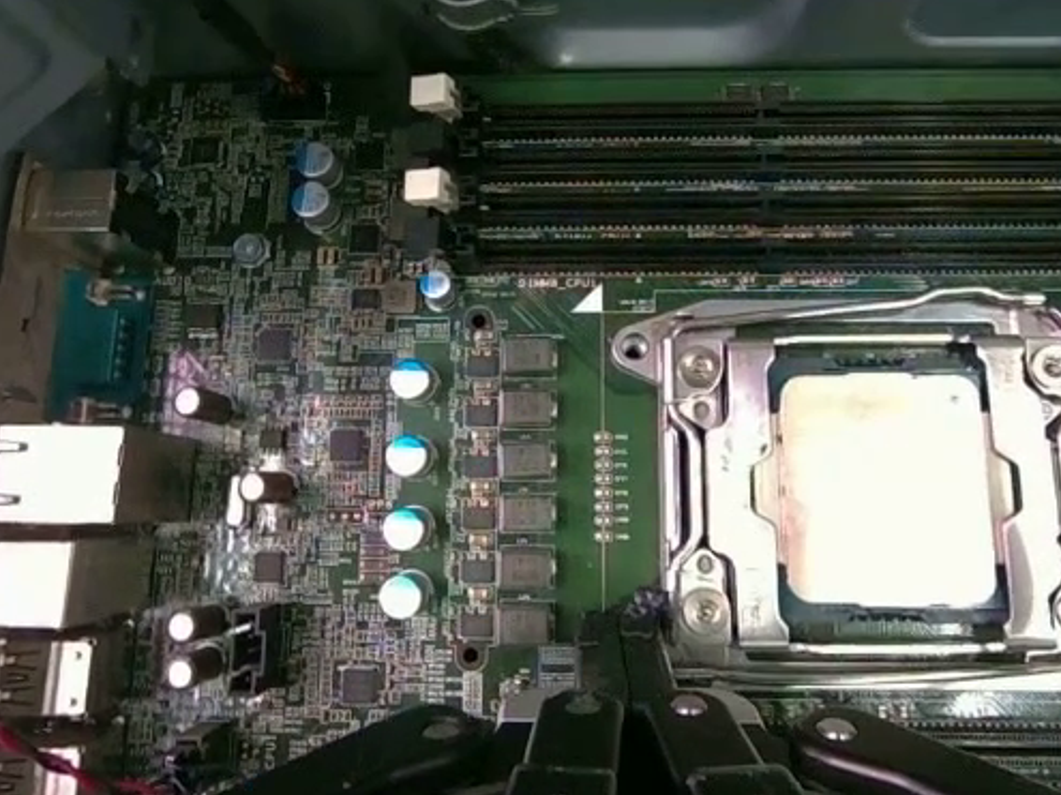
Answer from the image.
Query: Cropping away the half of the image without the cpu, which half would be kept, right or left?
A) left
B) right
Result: B)
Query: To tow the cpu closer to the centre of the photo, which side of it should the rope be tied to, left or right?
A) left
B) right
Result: A)
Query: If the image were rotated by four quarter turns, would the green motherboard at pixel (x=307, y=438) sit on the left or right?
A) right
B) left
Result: B)
